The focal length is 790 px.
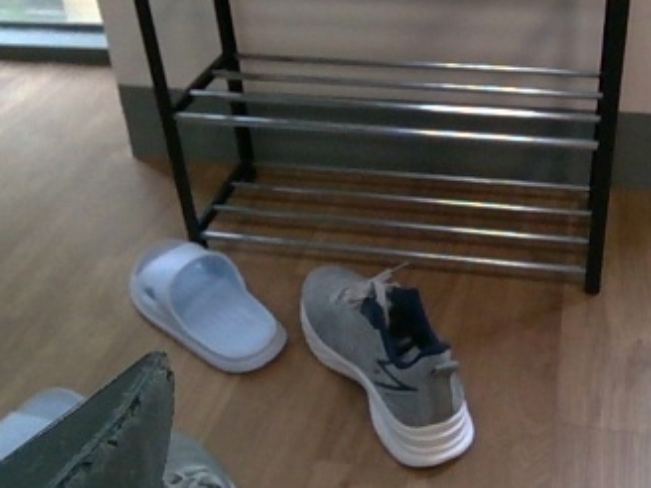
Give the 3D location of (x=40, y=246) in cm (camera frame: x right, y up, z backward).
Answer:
(-37.4, -0.2, -111.2)

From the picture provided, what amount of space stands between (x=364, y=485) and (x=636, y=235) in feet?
1.654

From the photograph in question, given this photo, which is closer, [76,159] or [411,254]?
[411,254]

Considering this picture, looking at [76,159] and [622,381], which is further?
[76,159]

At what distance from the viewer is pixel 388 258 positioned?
101.3cm

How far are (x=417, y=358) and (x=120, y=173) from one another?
712mm

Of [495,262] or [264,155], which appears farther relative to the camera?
[264,155]

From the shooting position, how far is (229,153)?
124.5 cm

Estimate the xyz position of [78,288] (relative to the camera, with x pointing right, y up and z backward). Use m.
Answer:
(-0.300, -0.053, -1.028)

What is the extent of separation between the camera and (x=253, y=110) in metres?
1.189

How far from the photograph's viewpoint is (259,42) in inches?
44.54

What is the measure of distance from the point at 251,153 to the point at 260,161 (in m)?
0.020

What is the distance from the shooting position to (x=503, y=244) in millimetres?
1026

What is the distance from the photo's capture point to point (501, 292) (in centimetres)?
93.2

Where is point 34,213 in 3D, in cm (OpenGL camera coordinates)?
(-40.5, 4.5, -117.8)

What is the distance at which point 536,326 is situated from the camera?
0.879 m

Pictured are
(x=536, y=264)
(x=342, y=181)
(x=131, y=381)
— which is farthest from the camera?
(x=342, y=181)

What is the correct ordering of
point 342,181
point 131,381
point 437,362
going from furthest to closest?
point 342,181
point 437,362
point 131,381

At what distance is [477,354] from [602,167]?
247mm

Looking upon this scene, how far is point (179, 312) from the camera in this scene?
2.990ft

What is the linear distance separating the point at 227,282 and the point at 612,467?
46.4 cm

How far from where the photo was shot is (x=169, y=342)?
0.938m

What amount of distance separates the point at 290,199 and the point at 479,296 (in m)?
0.349
